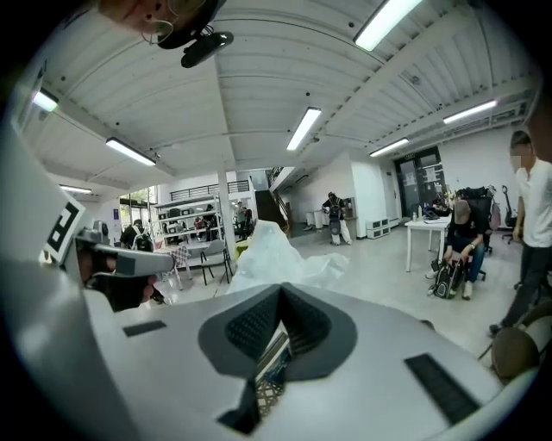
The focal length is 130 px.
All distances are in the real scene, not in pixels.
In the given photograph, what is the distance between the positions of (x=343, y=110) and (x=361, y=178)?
7.779 feet

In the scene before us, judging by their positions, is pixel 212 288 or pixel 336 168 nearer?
pixel 212 288

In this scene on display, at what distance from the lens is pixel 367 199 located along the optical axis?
3640 mm

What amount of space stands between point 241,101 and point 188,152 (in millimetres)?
1923

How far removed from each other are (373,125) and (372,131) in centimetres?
29.5

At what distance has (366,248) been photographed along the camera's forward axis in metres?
2.89

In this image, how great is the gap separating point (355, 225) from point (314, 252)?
1651 mm

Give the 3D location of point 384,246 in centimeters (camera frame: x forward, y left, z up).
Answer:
(268.2, -257.3, -63.0)

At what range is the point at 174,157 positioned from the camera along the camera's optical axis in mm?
2592

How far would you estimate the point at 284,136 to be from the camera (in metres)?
2.78

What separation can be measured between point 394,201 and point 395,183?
2.421 feet

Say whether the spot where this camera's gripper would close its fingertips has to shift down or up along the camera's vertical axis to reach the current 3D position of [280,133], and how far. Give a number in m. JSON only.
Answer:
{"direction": "up", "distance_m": 1.973}

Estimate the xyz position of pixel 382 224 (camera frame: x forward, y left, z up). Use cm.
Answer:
(347.0, -321.7, -10.0)

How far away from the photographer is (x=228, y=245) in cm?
367.2

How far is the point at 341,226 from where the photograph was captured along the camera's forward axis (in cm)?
342.2

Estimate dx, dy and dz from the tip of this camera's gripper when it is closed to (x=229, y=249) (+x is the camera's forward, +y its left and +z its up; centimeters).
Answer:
(356.6, 145.0, -78.0)

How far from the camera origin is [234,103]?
1577 mm

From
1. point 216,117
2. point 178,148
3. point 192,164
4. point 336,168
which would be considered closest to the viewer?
point 216,117

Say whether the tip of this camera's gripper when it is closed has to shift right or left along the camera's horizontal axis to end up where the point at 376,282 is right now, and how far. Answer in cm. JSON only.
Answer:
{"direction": "right", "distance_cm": 141.2}

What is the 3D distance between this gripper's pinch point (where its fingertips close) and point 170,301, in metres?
2.66

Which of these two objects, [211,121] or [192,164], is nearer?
[211,121]

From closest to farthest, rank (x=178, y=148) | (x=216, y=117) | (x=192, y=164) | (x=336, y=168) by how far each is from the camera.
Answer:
(x=216, y=117) < (x=178, y=148) < (x=192, y=164) < (x=336, y=168)

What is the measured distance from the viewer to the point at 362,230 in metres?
3.62

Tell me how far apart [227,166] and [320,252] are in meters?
3.65

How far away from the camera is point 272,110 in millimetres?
1883

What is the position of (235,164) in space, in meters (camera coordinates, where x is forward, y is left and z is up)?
(3.669, 1.313, 1.703)

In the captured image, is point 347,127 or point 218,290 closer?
point 218,290
